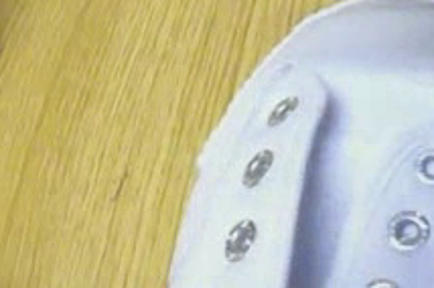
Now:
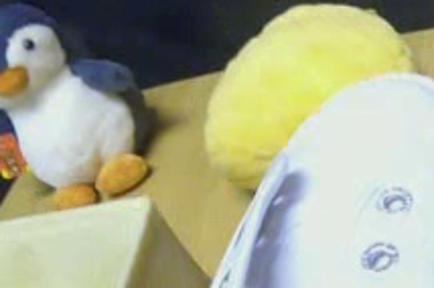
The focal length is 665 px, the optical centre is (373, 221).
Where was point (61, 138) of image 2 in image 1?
out of view
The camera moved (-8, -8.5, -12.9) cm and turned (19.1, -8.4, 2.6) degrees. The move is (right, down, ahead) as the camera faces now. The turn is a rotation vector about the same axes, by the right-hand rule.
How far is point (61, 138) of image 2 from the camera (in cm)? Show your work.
Same point in image 1: out of view, so can't triangulate
Depth by eye ≈ 57.5 cm
